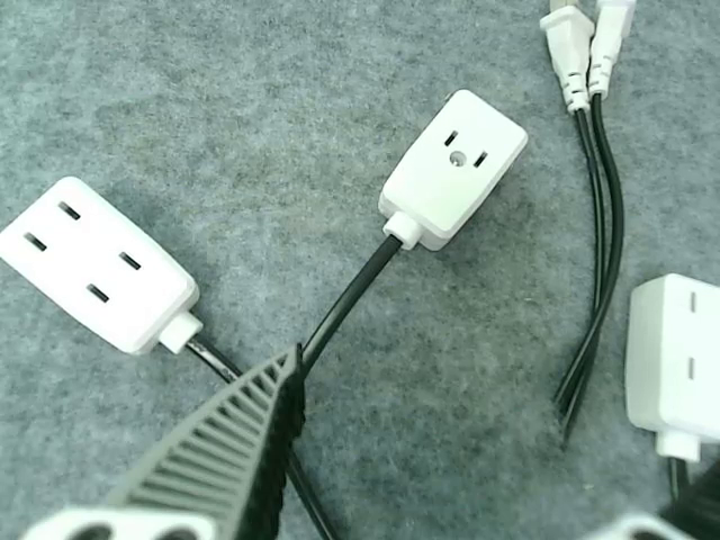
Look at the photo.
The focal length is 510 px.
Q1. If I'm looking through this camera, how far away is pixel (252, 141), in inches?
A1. In this image, the depth of pixel (252, 141) is roughly 6.5 in.

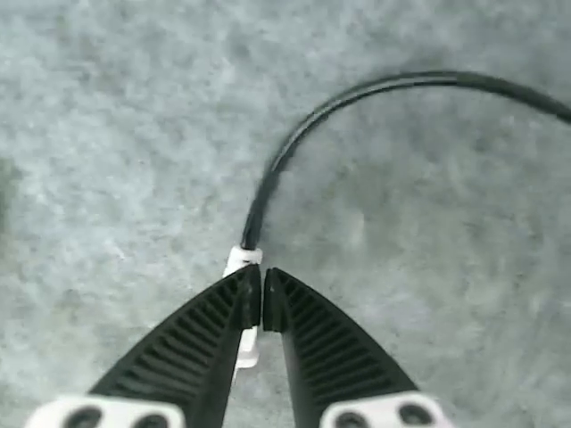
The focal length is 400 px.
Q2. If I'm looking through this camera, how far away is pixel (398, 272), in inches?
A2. In this image, the depth of pixel (398, 272) is roughly 5.2 in.

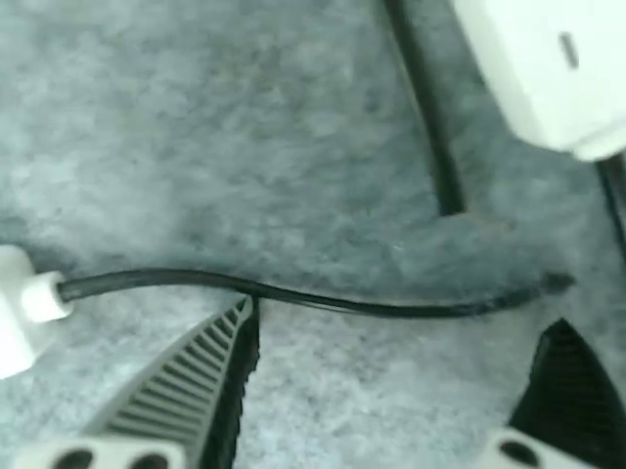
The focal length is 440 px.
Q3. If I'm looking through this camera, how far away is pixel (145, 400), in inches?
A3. In this image, the depth of pixel (145, 400) is roughly 3.4 in.

